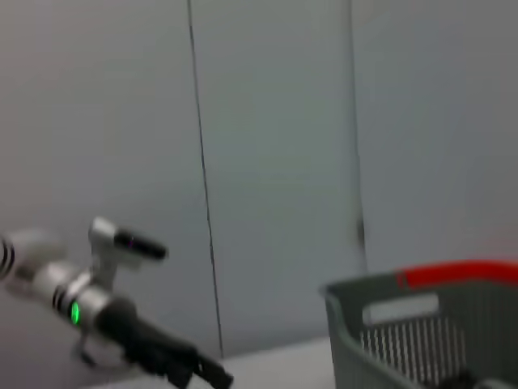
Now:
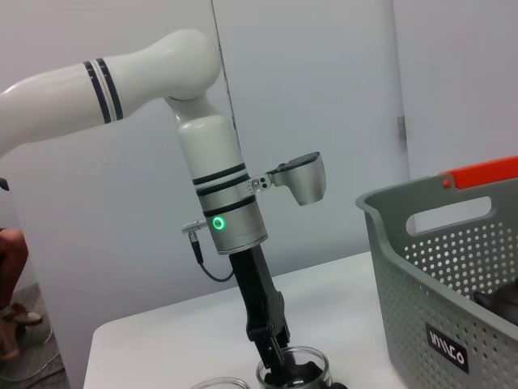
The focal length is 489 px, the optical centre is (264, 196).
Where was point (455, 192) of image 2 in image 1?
[406, 289]
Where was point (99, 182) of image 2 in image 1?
[71, 254]
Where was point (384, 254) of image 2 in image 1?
[341, 339]
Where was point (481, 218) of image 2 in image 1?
[430, 313]
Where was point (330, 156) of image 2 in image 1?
[295, 244]
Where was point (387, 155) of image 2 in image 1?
[347, 247]
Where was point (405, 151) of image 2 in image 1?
[363, 244]
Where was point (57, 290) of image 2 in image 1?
[11, 361]
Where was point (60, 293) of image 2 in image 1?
[14, 365]
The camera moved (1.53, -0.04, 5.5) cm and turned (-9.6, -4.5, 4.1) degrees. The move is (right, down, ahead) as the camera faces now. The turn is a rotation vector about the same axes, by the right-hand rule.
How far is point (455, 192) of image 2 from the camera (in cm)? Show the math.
In image 1: (406, 289)
Lens distortion: small
With the camera's turn undone = (406, 289) rotated by (9.6, 4.5, -4.1) degrees = (450, 196)
Shift in x = 450 − 455 = -5 px, too small to triangulate
Depth by eye ≈ 57.5 cm
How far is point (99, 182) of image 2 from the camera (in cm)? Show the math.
In image 1: (71, 254)
Lens distortion: small
With the camera's turn undone = (71, 254) rotated by (9.6, 4.5, -4.1) degrees = (117, 183)
Shift in x = 117 − 99 = 18 px
Pixels from centre = 117 − 264 = -147 px
Depth = (focal length × move right − pixels from centre × move ahead) / shift = (489 × 1.53 − (-147) × 5.5) / 18 = (748.17 − (-808.5)) / 18 = 1556.67 / 18 = 86.5 cm
